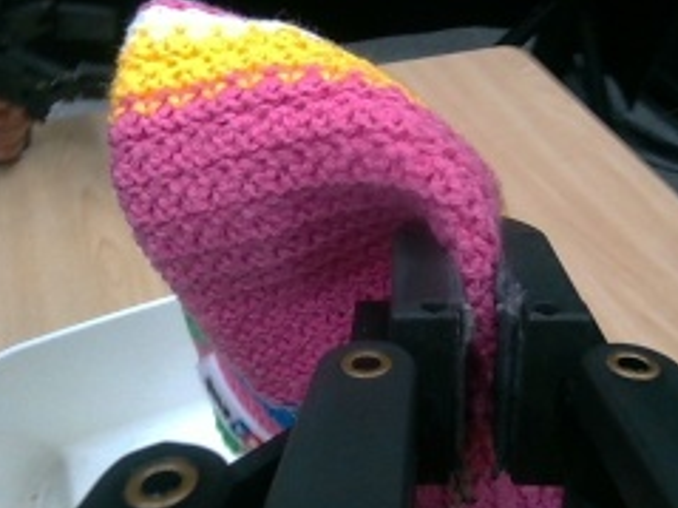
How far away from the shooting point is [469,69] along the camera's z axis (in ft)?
2.142

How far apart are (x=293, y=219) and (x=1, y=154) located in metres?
0.465

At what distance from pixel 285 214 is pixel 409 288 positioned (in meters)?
0.025

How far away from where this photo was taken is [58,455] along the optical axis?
0.347m

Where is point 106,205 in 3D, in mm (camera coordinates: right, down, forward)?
(-173, -37, 483)

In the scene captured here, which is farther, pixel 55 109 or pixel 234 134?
pixel 55 109

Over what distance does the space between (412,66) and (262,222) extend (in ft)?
1.932

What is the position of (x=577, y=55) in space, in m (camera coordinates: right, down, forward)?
(0.626, -0.522, 1.552)

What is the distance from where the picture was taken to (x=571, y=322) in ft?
0.236

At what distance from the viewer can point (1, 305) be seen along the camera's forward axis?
0.418m

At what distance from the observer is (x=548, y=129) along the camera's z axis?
59.5 centimetres

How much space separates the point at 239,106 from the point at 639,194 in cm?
53.7

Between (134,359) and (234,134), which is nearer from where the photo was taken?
(234,134)

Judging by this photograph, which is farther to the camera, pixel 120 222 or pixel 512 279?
pixel 120 222

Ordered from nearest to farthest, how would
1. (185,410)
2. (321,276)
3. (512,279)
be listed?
(512,279) → (321,276) → (185,410)

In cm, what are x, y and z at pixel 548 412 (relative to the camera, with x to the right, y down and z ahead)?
(2.6, 2.0, 7.5)

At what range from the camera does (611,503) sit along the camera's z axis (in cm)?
6.4

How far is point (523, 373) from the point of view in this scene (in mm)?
74

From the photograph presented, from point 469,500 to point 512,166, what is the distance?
1.631ft

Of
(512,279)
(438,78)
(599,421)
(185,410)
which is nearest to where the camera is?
(599,421)

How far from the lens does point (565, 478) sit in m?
0.075

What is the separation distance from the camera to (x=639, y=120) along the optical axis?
1.678 m

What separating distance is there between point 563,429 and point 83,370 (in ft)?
0.947
